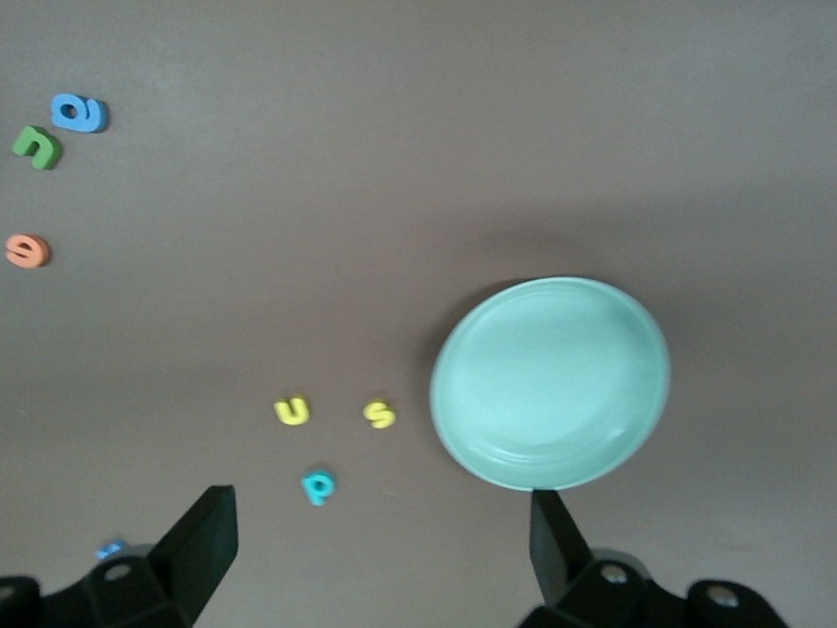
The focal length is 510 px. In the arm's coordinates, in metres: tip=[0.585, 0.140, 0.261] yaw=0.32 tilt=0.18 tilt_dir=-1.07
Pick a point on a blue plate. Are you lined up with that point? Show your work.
Blue plate: at (551, 382)
Spot straight below the gripper: (394, 297)
Error right in the image ≈ 0.135 m
Error up in the image ≈ -0.079 m
Image right, in the arm's axes = (cos(yaw), sin(yaw)) = (cos(0.32), sin(0.32)) = (0.949, 0.315)
Image up, in the arm's axes = (-sin(yaw), cos(yaw)) = (-0.315, 0.949)
Move = error right × image right + error up × image up = 0.135 × (0.949, 0.315) + (-0.079) × (-0.315, 0.949) = (0.153, -0.032) m
Goal = tip + move = (0.585, 0.140) + (0.153, -0.032) = (0.738, 0.108) m
Distance to move = √(0.153² + (-0.032)²) = 0.156 m
Lined up (within 0.02 m)? 0.156 ≥ 0.02, so no
